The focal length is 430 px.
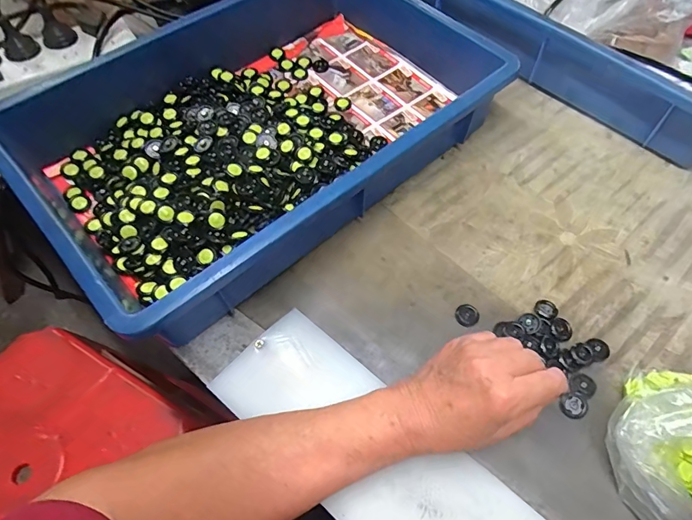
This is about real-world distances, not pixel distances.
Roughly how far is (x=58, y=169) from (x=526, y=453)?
0.50 m

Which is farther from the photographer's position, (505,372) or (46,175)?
(46,175)

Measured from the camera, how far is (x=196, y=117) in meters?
0.46

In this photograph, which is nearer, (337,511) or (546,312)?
(337,511)

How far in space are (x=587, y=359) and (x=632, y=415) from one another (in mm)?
60

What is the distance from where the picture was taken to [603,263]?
1.267 ft

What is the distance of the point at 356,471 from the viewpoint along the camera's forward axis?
264mm

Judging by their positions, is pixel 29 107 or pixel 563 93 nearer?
pixel 29 107

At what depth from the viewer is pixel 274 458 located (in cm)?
26.4

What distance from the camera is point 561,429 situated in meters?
0.31

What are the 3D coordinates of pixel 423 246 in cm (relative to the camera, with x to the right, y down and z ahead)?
(7.5, -1.2, 40.7)

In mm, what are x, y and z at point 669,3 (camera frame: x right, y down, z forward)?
(367, -288, 478)

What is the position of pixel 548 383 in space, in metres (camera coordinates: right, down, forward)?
(0.131, 0.080, 0.261)

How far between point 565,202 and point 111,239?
0.43 m

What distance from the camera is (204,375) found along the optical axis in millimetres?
346

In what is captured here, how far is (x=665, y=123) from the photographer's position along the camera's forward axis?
0.41 metres

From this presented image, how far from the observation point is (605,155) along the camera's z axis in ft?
1.49

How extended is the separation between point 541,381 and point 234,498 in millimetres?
202

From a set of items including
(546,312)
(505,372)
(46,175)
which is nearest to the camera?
(505,372)

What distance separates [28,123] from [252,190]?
227 millimetres

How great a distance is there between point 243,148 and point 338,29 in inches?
9.26

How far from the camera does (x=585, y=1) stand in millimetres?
518

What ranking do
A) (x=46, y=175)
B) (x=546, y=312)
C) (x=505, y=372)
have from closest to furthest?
1. (x=505, y=372)
2. (x=546, y=312)
3. (x=46, y=175)
